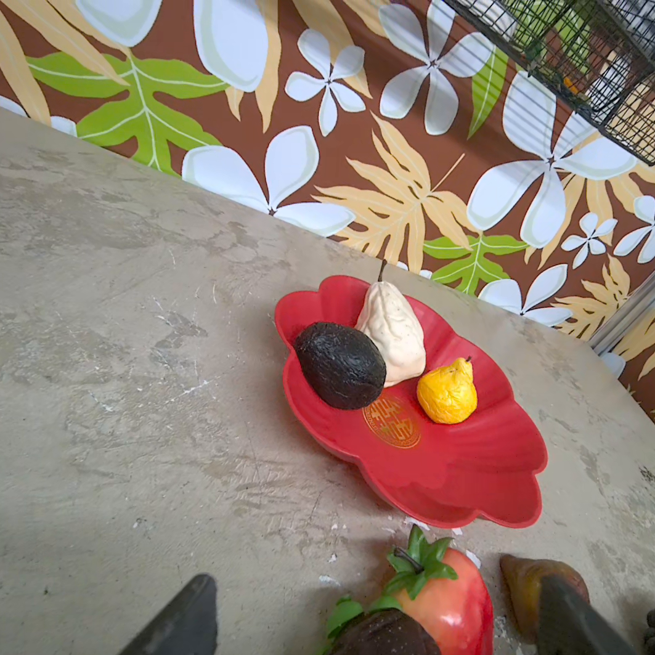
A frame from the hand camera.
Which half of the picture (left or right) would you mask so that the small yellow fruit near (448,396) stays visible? Left
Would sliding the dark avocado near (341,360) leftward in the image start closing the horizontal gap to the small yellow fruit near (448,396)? No
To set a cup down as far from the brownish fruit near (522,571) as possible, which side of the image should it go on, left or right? Left
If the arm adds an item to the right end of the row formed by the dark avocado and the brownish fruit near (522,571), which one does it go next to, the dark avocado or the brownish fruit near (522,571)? The brownish fruit
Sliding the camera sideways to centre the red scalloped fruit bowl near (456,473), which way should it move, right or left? Right
